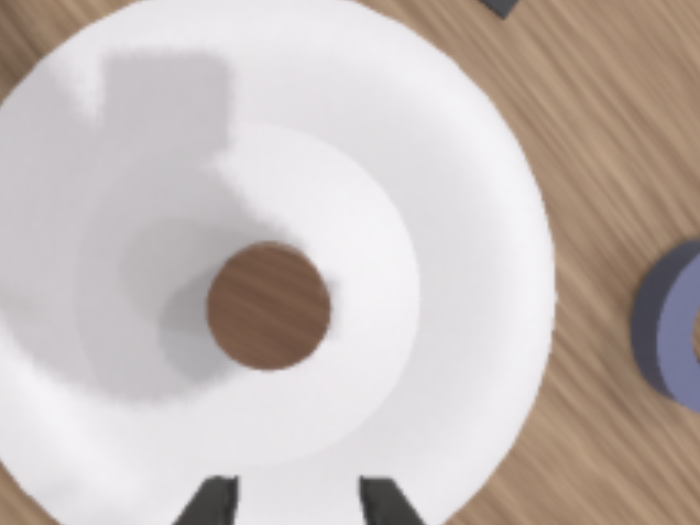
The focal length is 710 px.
> What distance separates the plate at column 199, row 179 from the camera, in mm? A rough figure will do. Number only.
208
> What's the camera depth reading for the cylinder at column 269, row 305, in mm? A rough figure will do. Number only.
188
> Depth reading at pixel column 90, row 113, in mm? A rough figure will do. Number only.
196
> Depth of pixel column 609, row 84 from the viewer, in mm? A rough figure will do. Number only.
223
> Would you say pixel column 232, row 87 or pixel column 648, row 506 is farther from the camera?
pixel column 648, row 506
